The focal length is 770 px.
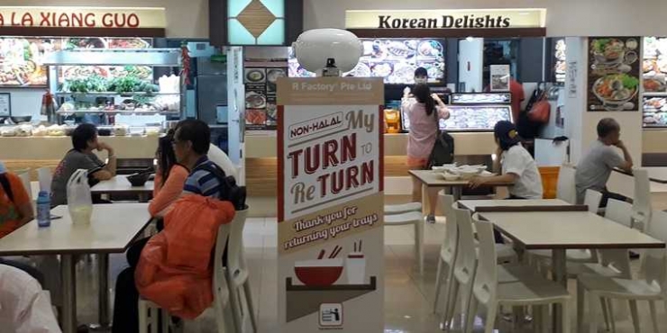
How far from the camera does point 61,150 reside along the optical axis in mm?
8453

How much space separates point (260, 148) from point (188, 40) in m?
1.46

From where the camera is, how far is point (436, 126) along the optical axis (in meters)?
8.34

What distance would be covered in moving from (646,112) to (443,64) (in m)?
2.60

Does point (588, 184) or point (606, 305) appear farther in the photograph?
point (588, 184)

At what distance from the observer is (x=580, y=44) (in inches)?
346

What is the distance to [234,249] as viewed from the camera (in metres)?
4.29

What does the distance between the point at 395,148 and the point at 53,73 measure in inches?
163

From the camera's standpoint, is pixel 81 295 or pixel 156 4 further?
pixel 156 4

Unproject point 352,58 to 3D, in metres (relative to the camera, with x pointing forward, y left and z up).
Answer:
(4.02, -0.10, 0.56)

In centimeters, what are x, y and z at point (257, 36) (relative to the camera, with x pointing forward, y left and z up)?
(833, 82, 140)

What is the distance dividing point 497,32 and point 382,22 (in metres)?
1.27

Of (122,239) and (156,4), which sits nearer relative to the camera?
(122,239)

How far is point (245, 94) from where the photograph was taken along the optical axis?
8.59 meters

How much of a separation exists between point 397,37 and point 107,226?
4.90m

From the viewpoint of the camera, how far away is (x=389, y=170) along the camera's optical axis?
8898 mm

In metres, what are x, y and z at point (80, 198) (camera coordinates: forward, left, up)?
(4.38, 1.43, -0.18)

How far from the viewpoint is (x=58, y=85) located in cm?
916

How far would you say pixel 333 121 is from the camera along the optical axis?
3.71 m

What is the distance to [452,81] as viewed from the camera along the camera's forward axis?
1075 centimetres

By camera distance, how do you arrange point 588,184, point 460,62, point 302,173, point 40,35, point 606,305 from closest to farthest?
point 302,173
point 606,305
point 588,184
point 40,35
point 460,62

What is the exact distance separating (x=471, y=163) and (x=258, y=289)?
3.95 metres

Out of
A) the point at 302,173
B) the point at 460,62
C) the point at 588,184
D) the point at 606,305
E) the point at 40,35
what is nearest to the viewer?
the point at 302,173
